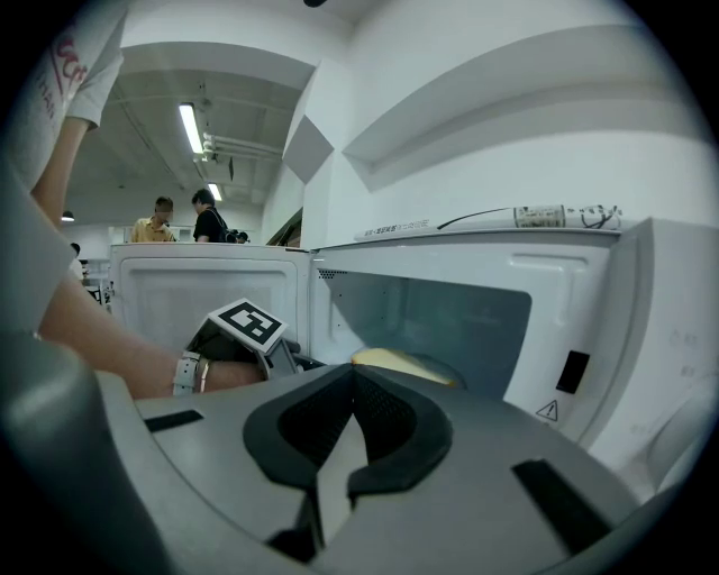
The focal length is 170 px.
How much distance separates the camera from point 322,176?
0.707m

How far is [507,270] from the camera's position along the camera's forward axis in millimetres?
76

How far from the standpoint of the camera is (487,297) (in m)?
0.289

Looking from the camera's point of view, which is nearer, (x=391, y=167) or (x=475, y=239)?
(x=475, y=239)

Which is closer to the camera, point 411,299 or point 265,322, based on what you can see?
point 265,322

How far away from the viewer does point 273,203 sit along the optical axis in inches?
105.24

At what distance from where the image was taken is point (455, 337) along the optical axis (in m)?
0.343

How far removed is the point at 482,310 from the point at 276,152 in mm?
3416

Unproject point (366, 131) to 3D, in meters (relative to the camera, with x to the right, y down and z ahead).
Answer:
(0.025, -0.549, 0.492)

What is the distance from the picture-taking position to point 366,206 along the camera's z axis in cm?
71.7

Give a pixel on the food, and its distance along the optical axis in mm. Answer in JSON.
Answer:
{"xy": [399, 362], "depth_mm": 256}

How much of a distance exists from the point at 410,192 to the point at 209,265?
604 millimetres

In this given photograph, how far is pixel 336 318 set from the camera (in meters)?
0.356

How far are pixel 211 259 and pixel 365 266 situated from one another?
0.229 metres

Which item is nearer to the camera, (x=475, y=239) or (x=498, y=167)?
(x=475, y=239)

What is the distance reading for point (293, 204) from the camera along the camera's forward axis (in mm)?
1450

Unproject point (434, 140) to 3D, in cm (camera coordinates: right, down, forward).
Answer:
(24.9, -48.1, 44.3)

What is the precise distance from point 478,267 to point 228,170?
193.19 inches
